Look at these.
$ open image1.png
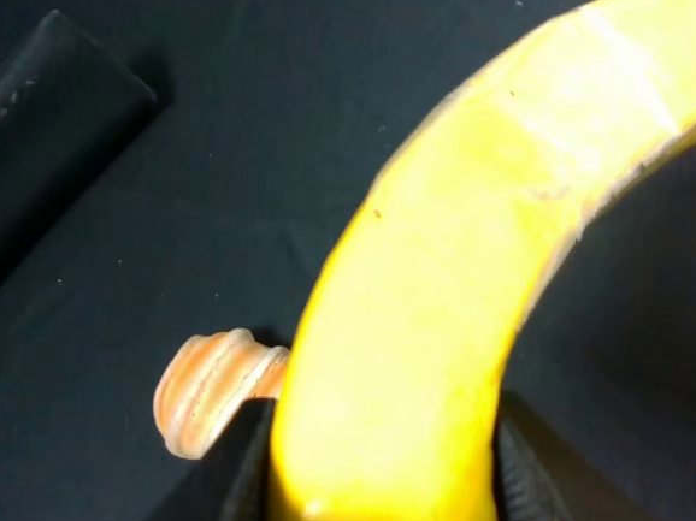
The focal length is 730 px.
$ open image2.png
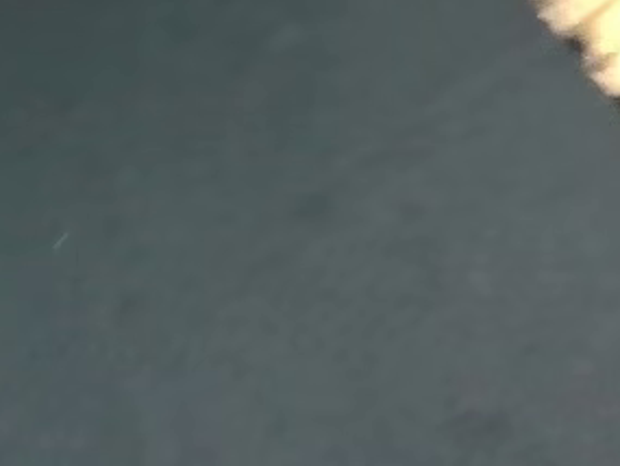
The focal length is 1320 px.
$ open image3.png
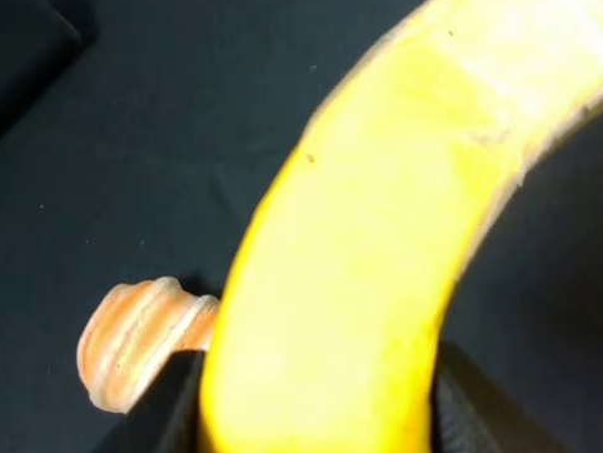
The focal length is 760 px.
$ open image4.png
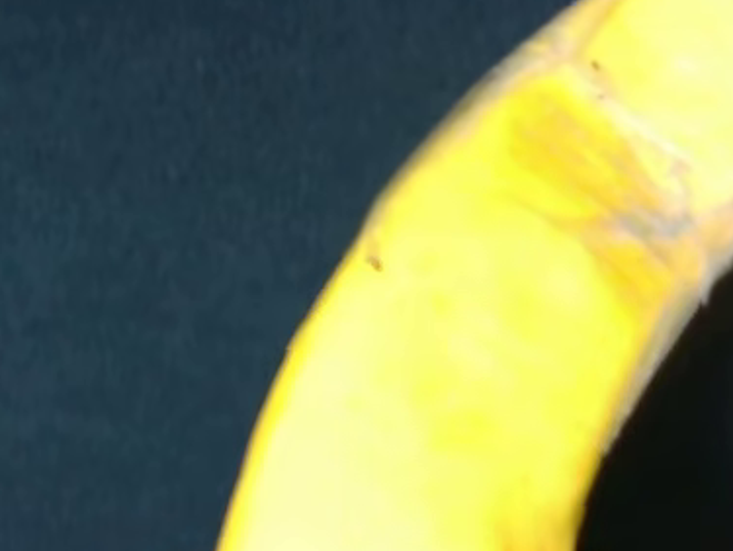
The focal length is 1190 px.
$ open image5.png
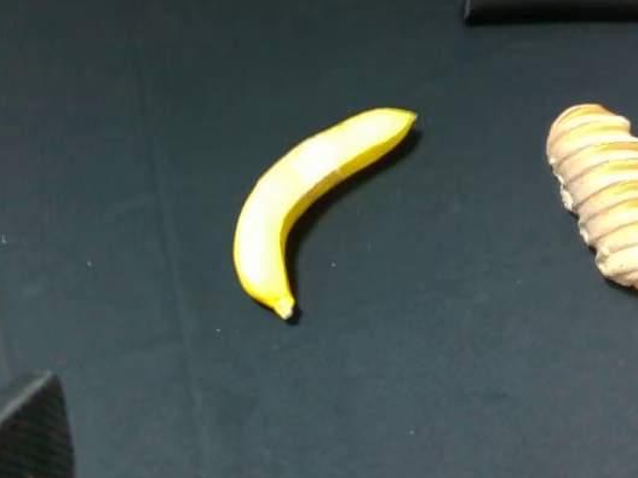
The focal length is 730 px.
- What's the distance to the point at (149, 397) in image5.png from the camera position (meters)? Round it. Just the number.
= 0.45
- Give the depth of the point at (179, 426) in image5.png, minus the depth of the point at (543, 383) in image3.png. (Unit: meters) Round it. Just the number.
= 0.16
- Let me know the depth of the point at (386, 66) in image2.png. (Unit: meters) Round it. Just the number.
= 0.45
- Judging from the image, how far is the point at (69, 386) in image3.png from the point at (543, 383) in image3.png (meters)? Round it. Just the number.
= 0.20
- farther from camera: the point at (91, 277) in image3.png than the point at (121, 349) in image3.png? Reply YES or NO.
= YES
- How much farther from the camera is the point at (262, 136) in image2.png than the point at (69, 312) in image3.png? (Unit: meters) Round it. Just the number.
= 0.09
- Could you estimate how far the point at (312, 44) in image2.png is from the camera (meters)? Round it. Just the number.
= 0.45
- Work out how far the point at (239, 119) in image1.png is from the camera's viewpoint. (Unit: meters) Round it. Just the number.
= 0.36
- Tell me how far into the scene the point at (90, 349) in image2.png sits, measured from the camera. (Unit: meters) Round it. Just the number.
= 0.41
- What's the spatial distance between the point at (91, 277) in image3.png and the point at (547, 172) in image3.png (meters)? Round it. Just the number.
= 0.20
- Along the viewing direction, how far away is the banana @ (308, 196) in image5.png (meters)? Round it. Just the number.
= 0.50
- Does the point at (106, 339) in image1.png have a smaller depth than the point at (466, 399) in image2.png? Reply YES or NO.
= YES
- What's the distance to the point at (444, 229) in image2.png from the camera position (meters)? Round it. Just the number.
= 0.43
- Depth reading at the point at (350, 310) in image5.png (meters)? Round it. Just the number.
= 0.48
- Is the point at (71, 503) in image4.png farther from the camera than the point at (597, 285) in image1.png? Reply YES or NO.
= NO
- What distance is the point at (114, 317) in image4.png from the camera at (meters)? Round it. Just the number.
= 0.18
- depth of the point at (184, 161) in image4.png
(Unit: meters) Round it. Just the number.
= 0.18
